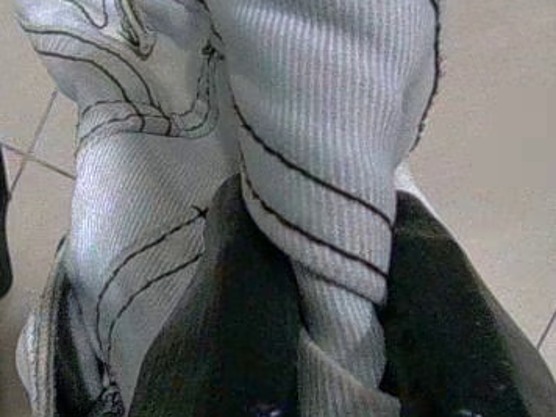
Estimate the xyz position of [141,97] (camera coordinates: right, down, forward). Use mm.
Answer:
(-29, -23, 130)

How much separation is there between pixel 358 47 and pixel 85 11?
98 mm

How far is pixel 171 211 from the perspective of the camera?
0.374 feet

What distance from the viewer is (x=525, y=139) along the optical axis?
2.098 ft

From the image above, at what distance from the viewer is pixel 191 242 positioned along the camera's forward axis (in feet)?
0.356

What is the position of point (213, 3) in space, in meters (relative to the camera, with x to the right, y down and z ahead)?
(-0.007, -0.023, 0.069)

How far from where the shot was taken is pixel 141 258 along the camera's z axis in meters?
0.113

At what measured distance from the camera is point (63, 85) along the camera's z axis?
14.9cm

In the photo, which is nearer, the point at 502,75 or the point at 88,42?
the point at 88,42

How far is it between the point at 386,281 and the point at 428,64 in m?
0.023

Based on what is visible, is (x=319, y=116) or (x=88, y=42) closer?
(x=319, y=116)

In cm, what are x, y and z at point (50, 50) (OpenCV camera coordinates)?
(-5.3, -3.7, 14.5)

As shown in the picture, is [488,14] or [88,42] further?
[488,14]

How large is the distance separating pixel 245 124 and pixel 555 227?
65.7 cm

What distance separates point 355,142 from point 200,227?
0.169 ft

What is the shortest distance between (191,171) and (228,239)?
0.051 m

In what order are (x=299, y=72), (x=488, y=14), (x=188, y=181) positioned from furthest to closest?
(x=488, y=14), (x=188, y=181), (x=299, y=72)

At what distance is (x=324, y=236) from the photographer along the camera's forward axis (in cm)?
6.3

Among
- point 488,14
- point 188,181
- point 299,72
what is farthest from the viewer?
point 488,14

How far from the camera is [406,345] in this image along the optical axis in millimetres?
62

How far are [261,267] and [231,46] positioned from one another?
0.94 inches

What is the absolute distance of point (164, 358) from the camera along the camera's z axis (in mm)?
58

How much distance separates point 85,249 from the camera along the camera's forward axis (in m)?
0.121
